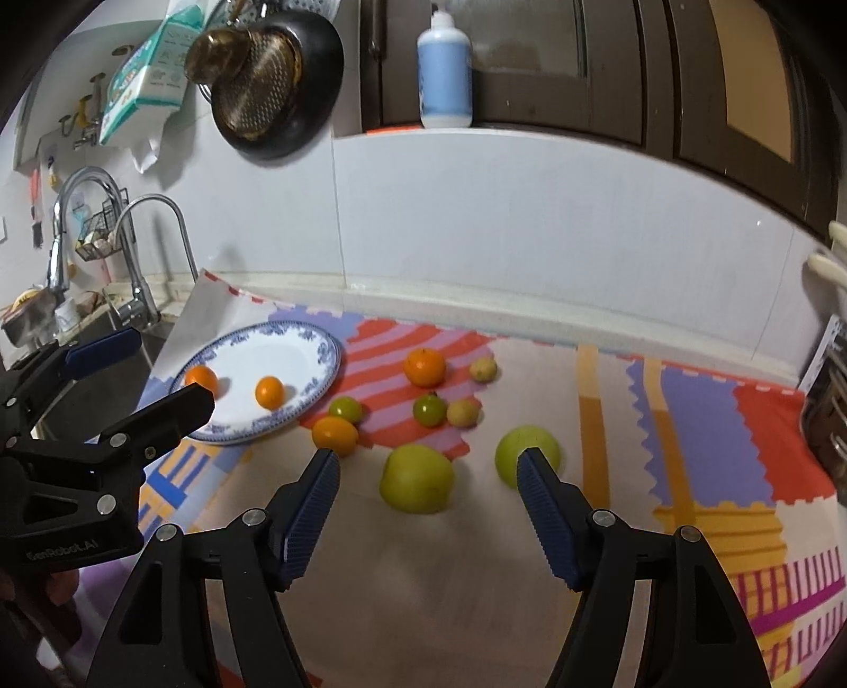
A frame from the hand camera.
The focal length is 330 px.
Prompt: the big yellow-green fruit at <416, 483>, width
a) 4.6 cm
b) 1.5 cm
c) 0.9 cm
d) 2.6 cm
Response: a

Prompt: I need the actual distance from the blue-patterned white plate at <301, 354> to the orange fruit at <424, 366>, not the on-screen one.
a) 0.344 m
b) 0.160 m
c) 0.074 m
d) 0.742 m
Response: b

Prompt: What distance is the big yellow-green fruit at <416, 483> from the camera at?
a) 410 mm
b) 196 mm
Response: b

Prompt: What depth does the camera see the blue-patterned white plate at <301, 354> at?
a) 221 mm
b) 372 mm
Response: b

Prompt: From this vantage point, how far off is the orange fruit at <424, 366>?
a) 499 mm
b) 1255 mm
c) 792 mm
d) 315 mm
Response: d

